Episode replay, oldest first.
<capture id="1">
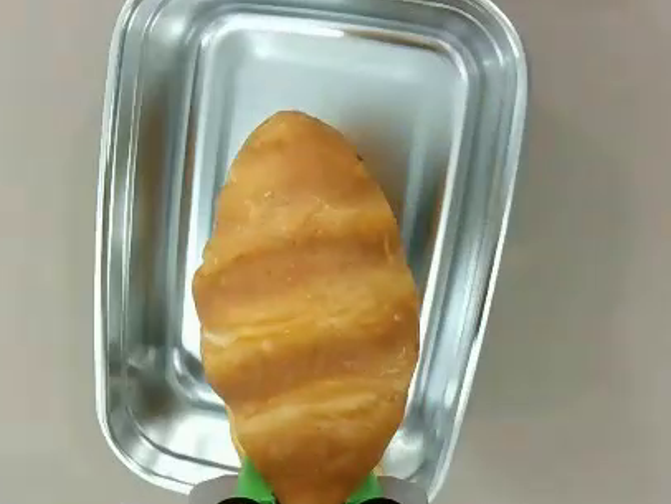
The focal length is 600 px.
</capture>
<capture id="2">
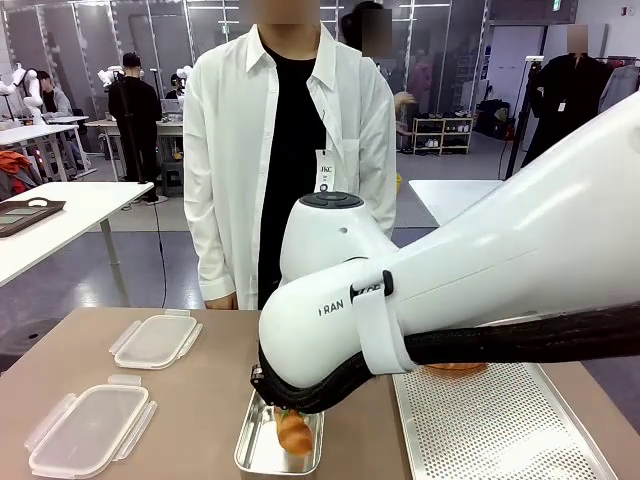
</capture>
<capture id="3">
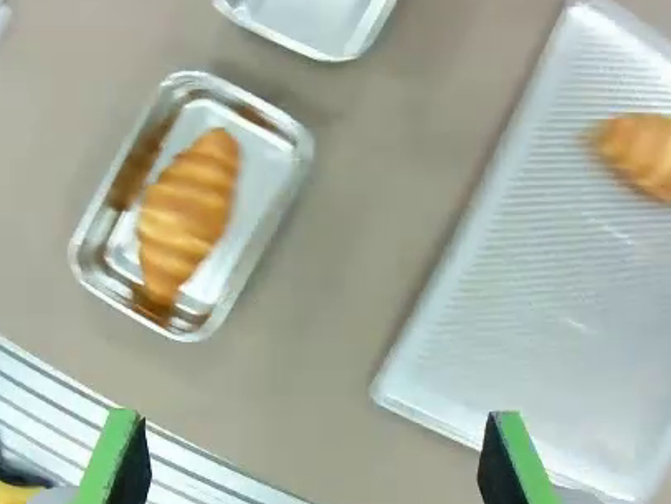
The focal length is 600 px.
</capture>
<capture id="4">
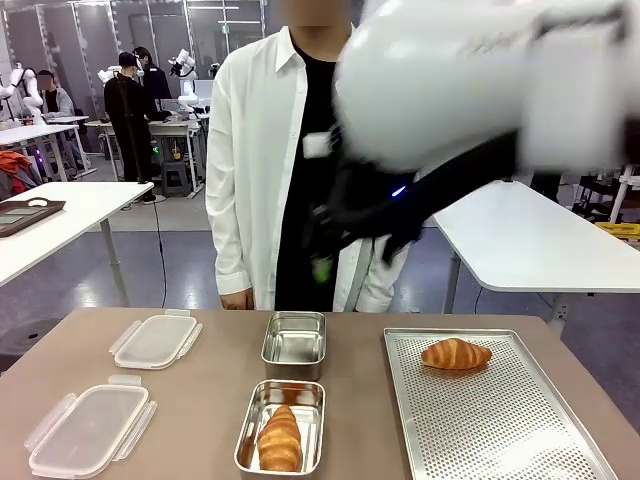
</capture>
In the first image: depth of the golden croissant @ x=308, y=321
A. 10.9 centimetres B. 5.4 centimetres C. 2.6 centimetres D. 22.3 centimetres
A.
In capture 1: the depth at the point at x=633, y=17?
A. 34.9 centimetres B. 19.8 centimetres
B.
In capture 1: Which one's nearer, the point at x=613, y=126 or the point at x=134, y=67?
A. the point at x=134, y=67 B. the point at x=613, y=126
A.
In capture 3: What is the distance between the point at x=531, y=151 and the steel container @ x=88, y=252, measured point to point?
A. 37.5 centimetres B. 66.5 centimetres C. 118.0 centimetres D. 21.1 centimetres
A.
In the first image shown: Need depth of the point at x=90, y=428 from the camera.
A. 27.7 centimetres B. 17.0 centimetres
A.
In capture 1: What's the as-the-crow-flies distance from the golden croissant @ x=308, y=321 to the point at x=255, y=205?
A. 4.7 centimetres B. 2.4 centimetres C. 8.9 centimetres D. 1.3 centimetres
B.
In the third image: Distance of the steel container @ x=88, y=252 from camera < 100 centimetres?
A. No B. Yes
B.
